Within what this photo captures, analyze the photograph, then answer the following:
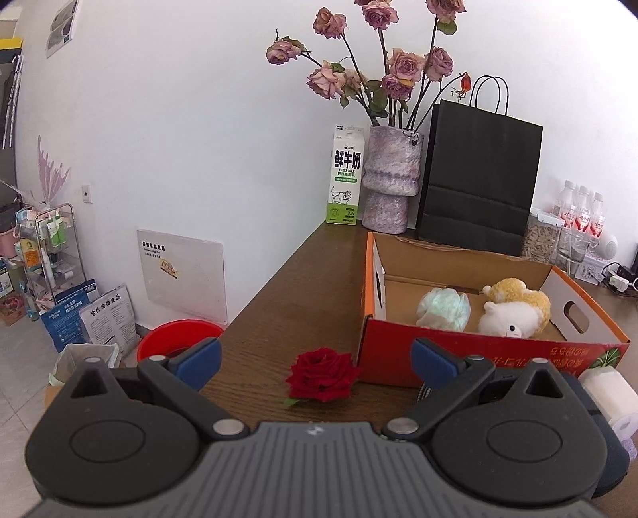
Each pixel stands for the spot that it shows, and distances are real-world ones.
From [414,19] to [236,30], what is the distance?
0.502m

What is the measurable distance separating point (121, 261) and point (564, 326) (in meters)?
1.483

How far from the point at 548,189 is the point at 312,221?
67.4 cm

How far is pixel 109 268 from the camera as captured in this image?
3.871 feet

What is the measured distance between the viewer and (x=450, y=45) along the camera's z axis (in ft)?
1.742

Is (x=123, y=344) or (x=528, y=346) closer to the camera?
(x=528, y=346)

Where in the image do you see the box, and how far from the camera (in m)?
(488, 346), 0.208 m

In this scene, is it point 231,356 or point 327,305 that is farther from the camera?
point 327,305

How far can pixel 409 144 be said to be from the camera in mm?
572

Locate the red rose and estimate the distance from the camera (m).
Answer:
(322, 377), 0.220 m

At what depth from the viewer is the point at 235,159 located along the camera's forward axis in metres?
0.814

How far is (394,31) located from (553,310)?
0.711 m

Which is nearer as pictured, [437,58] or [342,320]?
[342,320]

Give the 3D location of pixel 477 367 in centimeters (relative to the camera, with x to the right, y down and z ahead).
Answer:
(5.4, 3.4, 8.6)

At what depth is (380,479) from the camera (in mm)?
43

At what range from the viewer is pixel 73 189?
107.1 cm

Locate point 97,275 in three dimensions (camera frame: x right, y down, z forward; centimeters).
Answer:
(-112.5, 4.6, 123.5)

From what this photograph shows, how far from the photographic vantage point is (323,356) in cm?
23.5

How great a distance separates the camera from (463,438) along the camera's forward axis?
51 millimetres
